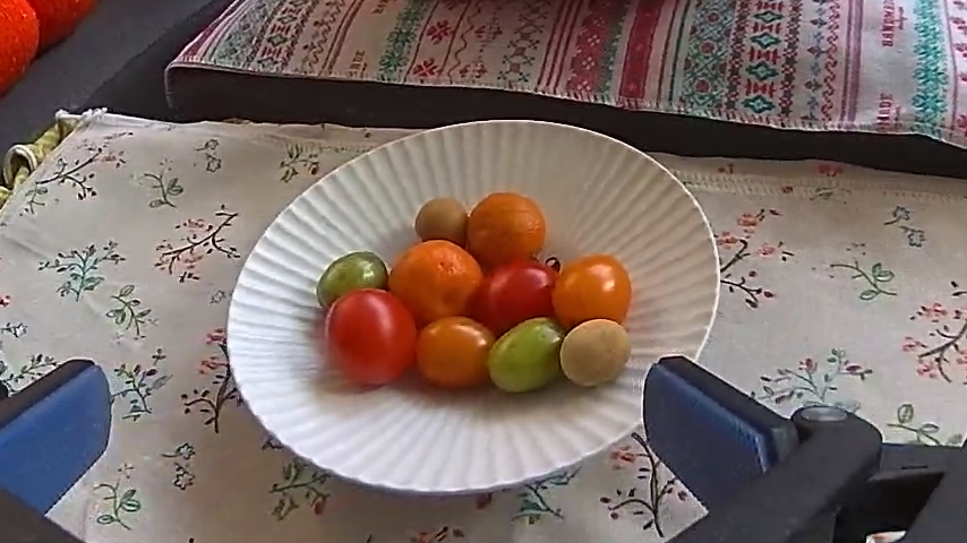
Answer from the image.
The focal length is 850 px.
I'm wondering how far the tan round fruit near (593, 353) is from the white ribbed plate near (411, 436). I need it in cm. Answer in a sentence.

The distance from the white ribbed plate near (411, 436) to the tan round fruit near (593, 353) is 7.8 centimeters.

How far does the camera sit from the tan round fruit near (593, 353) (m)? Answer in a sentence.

In this image, the depth of the tan round fruit near (593, 353) is roughly 0.311 meters.

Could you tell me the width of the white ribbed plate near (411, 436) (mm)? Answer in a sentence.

The span of the white ribbed plate near (411, 436) from edge to edge is 211 millimeters.

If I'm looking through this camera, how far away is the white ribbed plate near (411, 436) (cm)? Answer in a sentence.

The depth of the white ribbed plate near (411, 436) is 32.1 centimeters.

